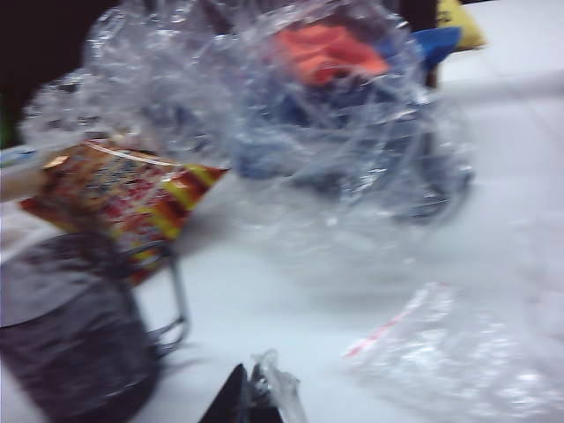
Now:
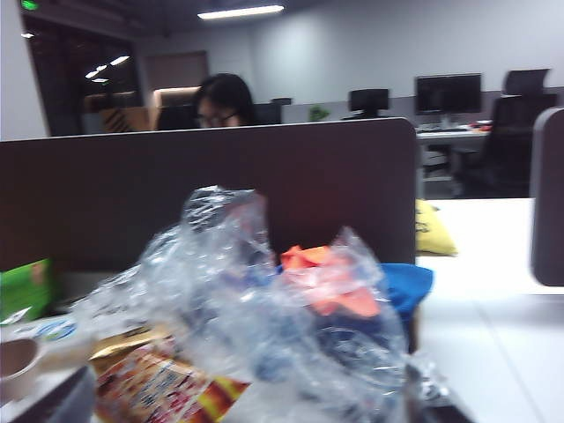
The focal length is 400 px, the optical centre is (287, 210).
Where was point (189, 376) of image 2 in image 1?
[152, 164]
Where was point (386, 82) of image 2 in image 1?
out of view
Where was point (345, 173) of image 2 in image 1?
out of view
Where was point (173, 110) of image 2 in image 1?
out of view
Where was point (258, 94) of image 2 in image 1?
out of view
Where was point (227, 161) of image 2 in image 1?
out of view
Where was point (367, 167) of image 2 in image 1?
out of view
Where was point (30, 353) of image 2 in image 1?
out of view
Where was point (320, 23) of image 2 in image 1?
out of view
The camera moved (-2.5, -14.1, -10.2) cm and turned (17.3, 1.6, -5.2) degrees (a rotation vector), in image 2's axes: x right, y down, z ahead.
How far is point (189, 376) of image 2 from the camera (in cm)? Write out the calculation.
In image 1: (152, 164)
Lens distortion: small
Corrected for the turn = (152, 164) rotated by (-17.3, -1.6, 5.2) degrees = (138, 273)
Disparity in y = 273 − 376 = -103 px
Pixels from centre = 273 − 210 = 63 px
Depth = (focal length × move down − pixels from centre × move ahead) ÷ disparity = (400 × (-14.1) − 63 × (-10.2)) ÷ (-103) = (-5640 − (-642.6)) ÷ (-103) = -4997.4 ÷ (-103) = 48.5 cm
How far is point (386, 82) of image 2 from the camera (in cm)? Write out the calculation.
In image 1: out of view, so can't triangulate
Estimated depth ≈ 471.8 cm
